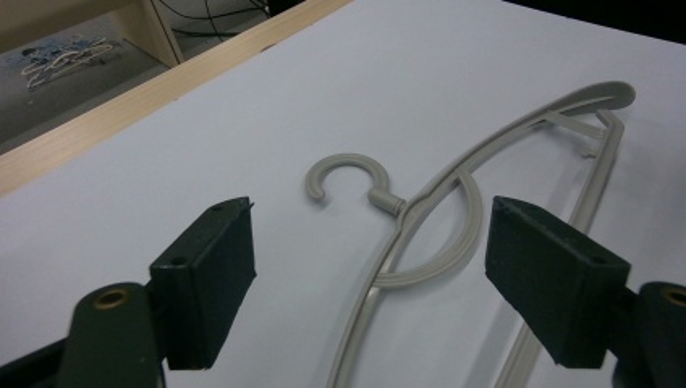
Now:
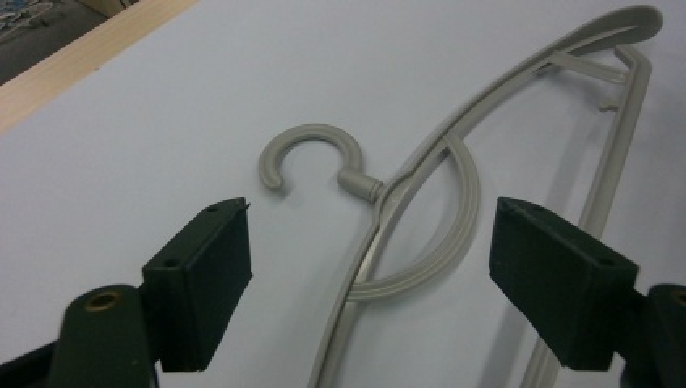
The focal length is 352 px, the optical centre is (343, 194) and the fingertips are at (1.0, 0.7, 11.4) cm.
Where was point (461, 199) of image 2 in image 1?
[468, 218]
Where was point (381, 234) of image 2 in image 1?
[402, 240]
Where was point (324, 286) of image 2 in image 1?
[353, 276]
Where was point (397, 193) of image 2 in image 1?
[416, 209]
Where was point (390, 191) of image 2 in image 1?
[411, 207]
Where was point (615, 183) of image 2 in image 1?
[593, 214]
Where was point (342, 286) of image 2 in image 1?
[368, 276]
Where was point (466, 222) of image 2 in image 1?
[471, 234]
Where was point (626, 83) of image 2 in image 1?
[604, 138]
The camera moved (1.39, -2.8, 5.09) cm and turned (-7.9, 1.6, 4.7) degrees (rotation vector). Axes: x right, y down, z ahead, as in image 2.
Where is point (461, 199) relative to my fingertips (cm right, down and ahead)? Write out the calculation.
Same point in image 1: (468, 218)
Lens distortion: small
Corrected for the turn = (468, 218) rotated by (7.9, -1.6, -4.7) degrees = (457, 160)
Parallax in y = 160 - 199 = -39 px
Pixels from centre = 160 - 194 = -34 px
Depth = (focal length * move down - pixels from centre * move ahead) / parallax = (352 * (-2.8) - (-34) * 5.09) / (-39) = (-985.6 - (-173.06)) / (-39) = -812.54 / (-39) = 20.8 cm
Right of the camera = (x - centre x) * depth / focal length = (461 - 343) * 20.8 / 352 = 7.0 cm
Down from the camera = (y - centre y) * depth / focal length = (199 - 194) * 20.8 / 352 = 0.3 cm
From the fingertips = (right, down, depth) - fingertips = (7.0, 0.3, 20.8) - (1.0, 0.7, 11.4) = (6.0, -0.4, 9.4) cm
If I closed now, would that point be between the fingertips? no
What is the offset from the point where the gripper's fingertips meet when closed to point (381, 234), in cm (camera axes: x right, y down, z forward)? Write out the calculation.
Same point in image 1: (402, 240)
Lens distortion: small
Corrected for the turn = (402, 240) rotated by (7.9, -1.6, -4.7) degrees = (393, 187)
Parallax in y = 187 - 234 = -47 px
Pixels from centre = 187 - 194 = -7 px
Depth = (focal length * move down - pixels from centre * move ahead) / parallax = (352 * (-2.8) - (-7) * 5.09) / (-47) = (-985.6 - (-35.63)) / (-47) = -949.97 / (-47) = 20.2 cm
Right of the camera = (x - centre x) * depth / focal length = (381 - 343) * 20.2 / 352 = 2.2 cm
Down from the camera = (y - centre y) * depth / focal length = (234 - 194) * 20.2 / 352 = 2.3 cm
From the fingertips = (right, down, depth) - fingertips = (2.2, 2.3, 20.2) - (1.0, 0.7, 11.4) = (1.2, 1.6, 8.8) cm
If I closed now, would that point be between the fingertips? no
